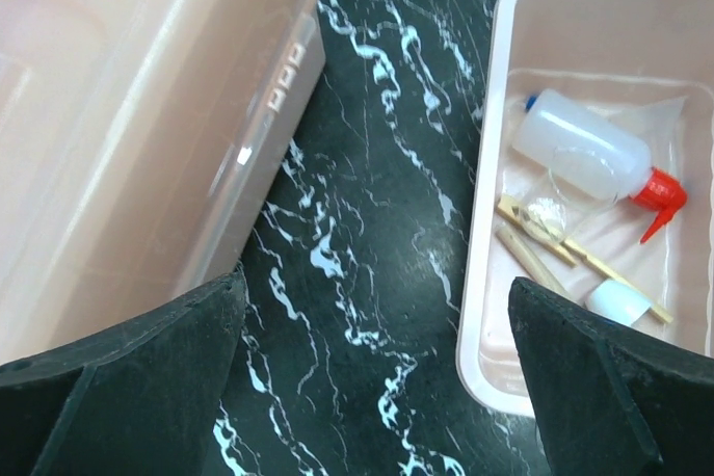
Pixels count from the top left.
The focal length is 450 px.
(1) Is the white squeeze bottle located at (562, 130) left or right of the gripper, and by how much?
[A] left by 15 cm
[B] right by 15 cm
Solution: [B]
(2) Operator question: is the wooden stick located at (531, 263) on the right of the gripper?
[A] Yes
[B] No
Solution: [A]
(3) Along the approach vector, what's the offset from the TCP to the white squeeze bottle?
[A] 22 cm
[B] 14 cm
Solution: [A]
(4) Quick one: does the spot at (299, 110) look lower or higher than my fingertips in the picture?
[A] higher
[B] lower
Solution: [A]
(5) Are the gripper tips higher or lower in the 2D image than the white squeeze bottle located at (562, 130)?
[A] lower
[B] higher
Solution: [A]
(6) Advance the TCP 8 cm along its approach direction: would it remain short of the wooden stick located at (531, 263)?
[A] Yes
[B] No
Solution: [A]
